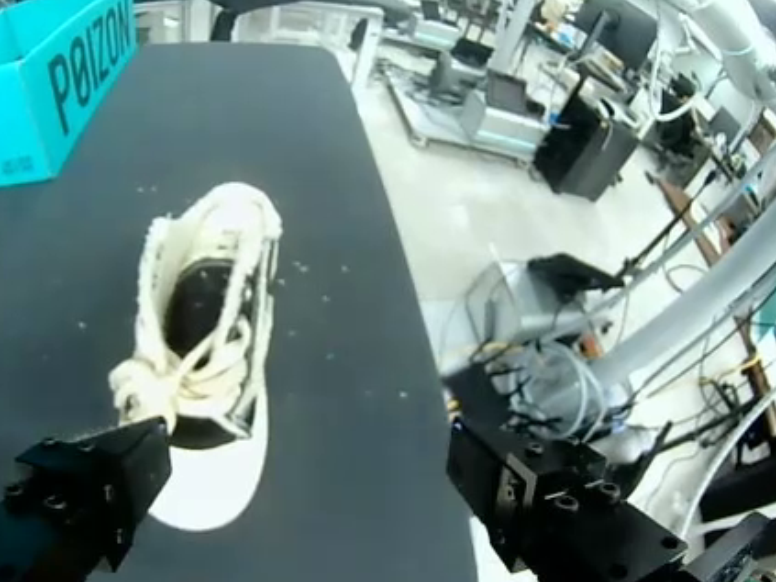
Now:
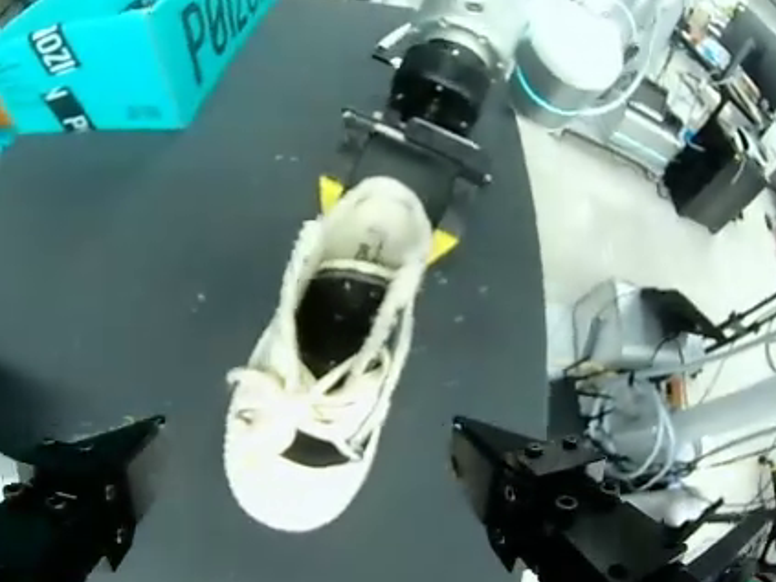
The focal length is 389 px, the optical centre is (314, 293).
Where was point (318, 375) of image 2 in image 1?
[183, 355]
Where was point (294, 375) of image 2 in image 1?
[162, 359]
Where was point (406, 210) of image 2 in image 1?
[257, 208]
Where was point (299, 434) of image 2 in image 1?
[178, 416]
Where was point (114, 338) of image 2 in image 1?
[10, 376]
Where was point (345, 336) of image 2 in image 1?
[206, 318]
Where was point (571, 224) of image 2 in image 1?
[448, 225]
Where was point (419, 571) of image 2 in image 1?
[354, 549]
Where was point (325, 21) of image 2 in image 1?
[183, 63]
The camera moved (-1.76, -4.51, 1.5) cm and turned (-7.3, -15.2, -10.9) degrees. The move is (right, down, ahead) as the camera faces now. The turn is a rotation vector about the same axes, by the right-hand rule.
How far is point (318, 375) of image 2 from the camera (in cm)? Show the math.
Same point in image 1: (183, 355)
Lens distortion: small
With the camera's turn undone = (183, 355) rotated by (7.3, 15.2, 10.9) degrees = (287, 288)
Shift in y = 288 - 375 = -87 px
Pixels from centre = 288 - 293 = -5 px
Depth = (focal length * move down - pixels from centre * move ahead) / shift = (389 * (-4.51) - (-5) * 1.5) / (-87) = (-1754.39 - (-7.5)) / (-87) = -1746.89 / (-87) = 20.1 cm
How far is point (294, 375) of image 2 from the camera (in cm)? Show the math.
Same point in image 1: (162, 359)
Lens distortion: too large to triangulate
Estimated depth ~ 20.0 cm
